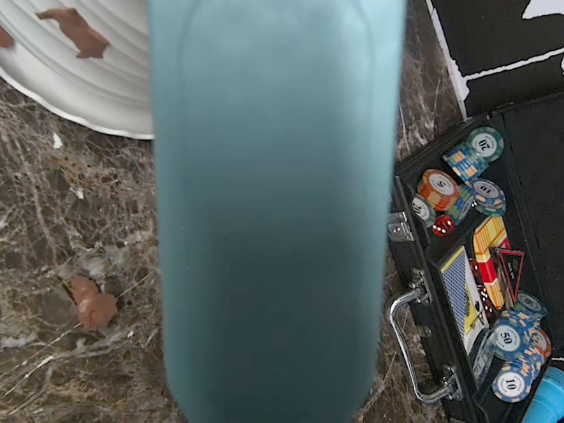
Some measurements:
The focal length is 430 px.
Prompt: Any idea how far the spot at pixel (x=434, y=213) is from the spot at pixel (x=512, y=330)?
Options: 10.4 centimeters | 17.7 centimeters
Response: 17.7 centimeters

Prompt: I want to know how far the spot at pixel (x=489, y=278) is from the camera.
Options: 98.0 centimeters | 49.2 centimeters
Response: 49.2 centimeters

Prompt: Which one is more distant from the lens: the spot at pixel (x=434, y=213) or the spot at pixel (x=41, y=16)?
Options: the spot at pixel (x=434, y=213) | the spot at pixel (x=41, y=16)
Response: the spot at pixel (x=434, y=213)

Prompt: Give me the depth of the spot at pixel (x=512, y=330).
Options: 49.8 centimeters | 27.6 centimeters
Response: 49.8 centimeters

Prompt: The spot at pixel (x=111, y=341) — depth?
Options: 72.0 centimeters | 24.5 centimeters | 35.1 centimeters | 50.3 centimeters
Response: 24.5 centimeters

Prompt: What's the depth of the spot at pixel (x=26, y=372) in this frame?
Options: 39.7 centimeters | 21.7 centimeters
Response: 21.7 centimeters

Prompt: Measure how far the spot at pixel (x=41, y=16) and the spot at pixel (x=527, y=264) are from each other.
Options: 31.2 centimeters | 55.0 centimeters
Response: 55.0 centimeters

